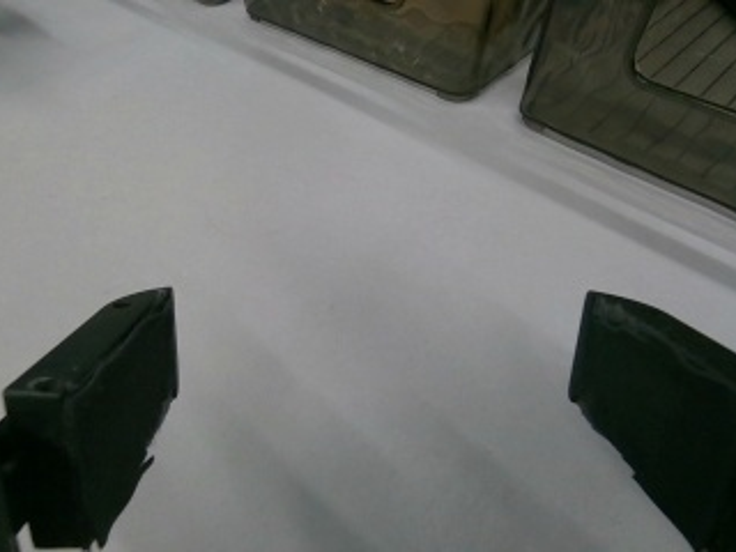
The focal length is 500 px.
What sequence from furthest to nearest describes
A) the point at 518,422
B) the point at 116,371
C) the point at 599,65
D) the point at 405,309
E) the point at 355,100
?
the point at 355,100 → the point at 599,65 → the point at 405,309 → the point at 518,422 → the point at 116,371

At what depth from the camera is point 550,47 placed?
18.2 centimetres

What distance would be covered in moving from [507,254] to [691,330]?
85 mm

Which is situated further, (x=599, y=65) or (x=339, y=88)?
(x=339, y=88)

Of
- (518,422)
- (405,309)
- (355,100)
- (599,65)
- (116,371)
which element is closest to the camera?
(116,371)

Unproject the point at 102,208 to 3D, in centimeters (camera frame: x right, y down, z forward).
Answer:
(-10.1, -2.6, 18.1)

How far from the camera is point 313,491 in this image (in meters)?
0.119

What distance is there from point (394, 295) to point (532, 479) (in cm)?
6.2

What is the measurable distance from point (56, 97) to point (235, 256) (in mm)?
149

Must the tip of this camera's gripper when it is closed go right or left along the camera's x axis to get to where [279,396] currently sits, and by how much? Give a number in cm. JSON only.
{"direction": "left", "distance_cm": 2.3}

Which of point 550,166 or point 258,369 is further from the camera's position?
point 550,166

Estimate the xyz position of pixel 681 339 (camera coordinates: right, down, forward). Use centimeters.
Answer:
(4.7, 0.9, 7.9)

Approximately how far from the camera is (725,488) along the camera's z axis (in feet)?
0.221

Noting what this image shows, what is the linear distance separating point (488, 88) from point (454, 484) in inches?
6.74

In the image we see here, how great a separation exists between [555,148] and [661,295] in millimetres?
72

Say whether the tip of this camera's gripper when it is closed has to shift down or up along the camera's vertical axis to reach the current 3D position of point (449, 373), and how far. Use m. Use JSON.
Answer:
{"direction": "down", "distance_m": 0.018}

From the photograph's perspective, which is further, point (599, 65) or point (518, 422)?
point (599, 65)

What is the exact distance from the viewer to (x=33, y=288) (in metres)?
0.157

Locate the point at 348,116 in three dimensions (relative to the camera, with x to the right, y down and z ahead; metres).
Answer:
(-0.009, -0.069, 0.215)

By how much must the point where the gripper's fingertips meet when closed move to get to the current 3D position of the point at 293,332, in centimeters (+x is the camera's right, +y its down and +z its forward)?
(-2.1, 0.8, 3.4)

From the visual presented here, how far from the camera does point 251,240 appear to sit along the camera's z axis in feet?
0.559

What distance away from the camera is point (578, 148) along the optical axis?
0.198 meters

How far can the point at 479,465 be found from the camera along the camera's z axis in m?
0.124

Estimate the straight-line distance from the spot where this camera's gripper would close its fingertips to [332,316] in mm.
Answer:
40

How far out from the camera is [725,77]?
0.222 m

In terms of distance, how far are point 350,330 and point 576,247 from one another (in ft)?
0.258

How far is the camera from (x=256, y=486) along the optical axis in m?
0.119
